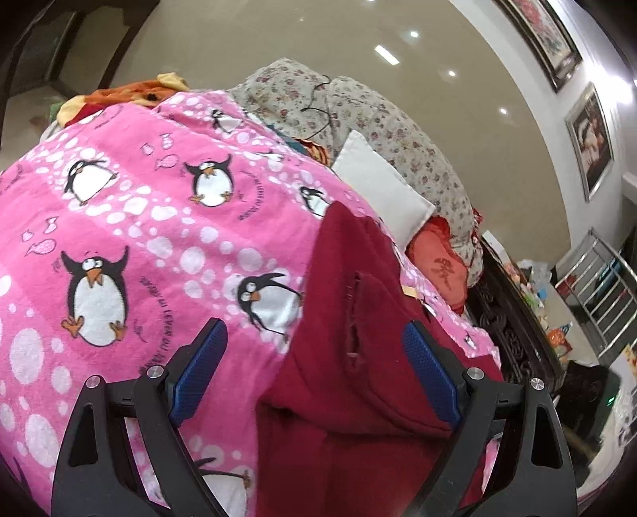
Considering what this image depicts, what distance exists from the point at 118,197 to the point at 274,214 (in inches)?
5.01

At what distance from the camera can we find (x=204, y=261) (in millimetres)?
152

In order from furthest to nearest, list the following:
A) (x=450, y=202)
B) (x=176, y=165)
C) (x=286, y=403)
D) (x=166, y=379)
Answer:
(x=450, y=202) > (x=176, y=165) > (x=286, y=403) > (x=166, y=379)

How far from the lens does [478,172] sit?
3.542ft

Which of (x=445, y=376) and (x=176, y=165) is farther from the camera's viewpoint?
(x=176, y=165)

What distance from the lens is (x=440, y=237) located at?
35.34 inches

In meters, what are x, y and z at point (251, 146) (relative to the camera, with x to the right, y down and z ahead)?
(-0.088, -0.158, 0.304)

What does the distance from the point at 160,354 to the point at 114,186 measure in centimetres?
13.7

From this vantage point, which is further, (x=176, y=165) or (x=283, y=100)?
(x=283, y=100)

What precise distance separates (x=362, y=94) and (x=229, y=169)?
76.6cm

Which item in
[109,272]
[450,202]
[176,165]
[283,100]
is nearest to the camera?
[109,272]

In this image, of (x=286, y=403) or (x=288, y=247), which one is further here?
(x=288, y=247)

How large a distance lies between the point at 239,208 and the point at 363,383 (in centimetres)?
15.1

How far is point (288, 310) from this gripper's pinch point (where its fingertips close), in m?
0.049

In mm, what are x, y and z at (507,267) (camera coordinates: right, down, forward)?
(1180, 37, 1176)

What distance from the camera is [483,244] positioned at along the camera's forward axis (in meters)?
1.290

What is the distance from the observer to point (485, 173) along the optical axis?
3.524ft

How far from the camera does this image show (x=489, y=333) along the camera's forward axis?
1.013 m

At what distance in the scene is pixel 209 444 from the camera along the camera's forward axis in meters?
0.088

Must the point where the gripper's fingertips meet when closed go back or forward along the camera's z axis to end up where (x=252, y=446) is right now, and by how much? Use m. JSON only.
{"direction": "back", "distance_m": 0.027}

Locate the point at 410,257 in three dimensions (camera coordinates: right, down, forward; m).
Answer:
(0.350, -0.013, 0.857)

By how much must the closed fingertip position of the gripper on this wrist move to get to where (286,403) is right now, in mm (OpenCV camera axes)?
(-16, 44, -11)

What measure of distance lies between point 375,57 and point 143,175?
111.2 cm

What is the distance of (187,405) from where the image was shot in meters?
0.065

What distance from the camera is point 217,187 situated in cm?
17.6

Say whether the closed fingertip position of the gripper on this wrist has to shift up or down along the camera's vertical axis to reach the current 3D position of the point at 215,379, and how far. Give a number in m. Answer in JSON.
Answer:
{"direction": "down", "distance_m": 0.029}

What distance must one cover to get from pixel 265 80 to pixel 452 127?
35.74 inches
